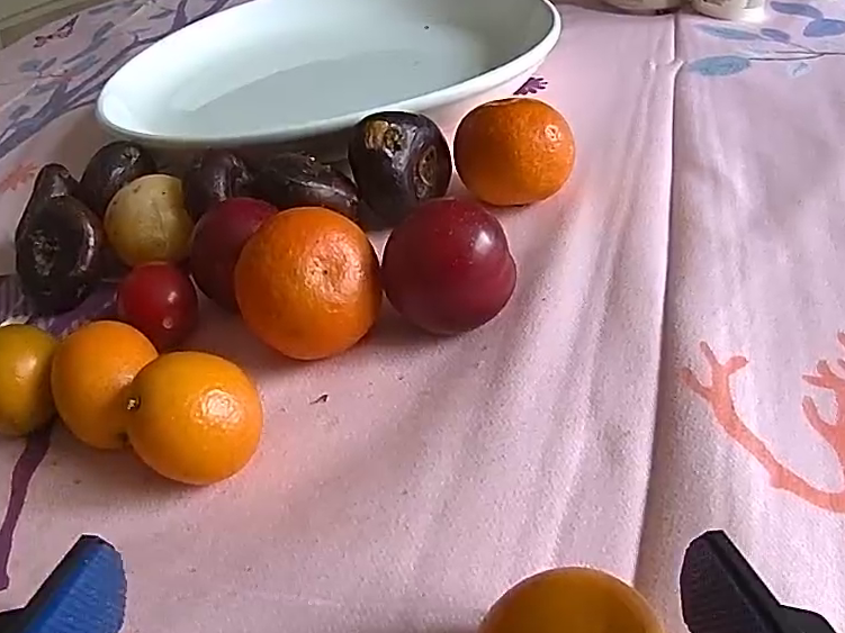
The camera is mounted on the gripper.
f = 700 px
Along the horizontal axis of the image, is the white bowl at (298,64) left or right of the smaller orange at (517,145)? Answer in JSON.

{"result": "left"}

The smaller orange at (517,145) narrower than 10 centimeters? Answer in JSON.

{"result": true}

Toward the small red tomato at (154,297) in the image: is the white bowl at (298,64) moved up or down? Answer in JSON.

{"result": "down"}

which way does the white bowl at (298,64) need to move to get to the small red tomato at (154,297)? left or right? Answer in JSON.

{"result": "left"}

